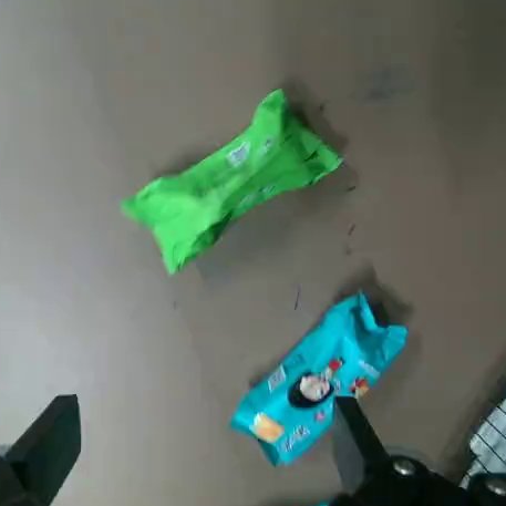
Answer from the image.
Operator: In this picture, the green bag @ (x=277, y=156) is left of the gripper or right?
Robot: Right for the green bag @ (x=277, y=156).
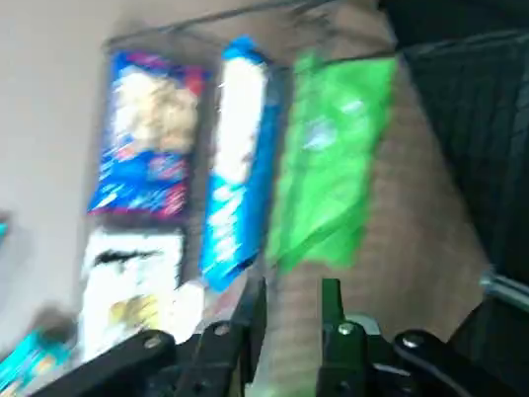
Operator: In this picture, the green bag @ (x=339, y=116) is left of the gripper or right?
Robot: Right for the green bag @ (x=339, y=116).
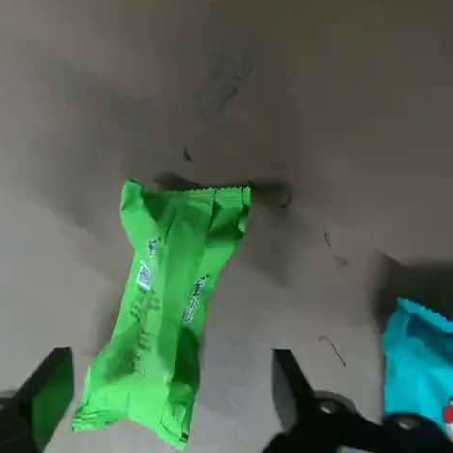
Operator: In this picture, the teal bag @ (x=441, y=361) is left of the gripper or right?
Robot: Right for the teal bag @ (x=441, y=361).
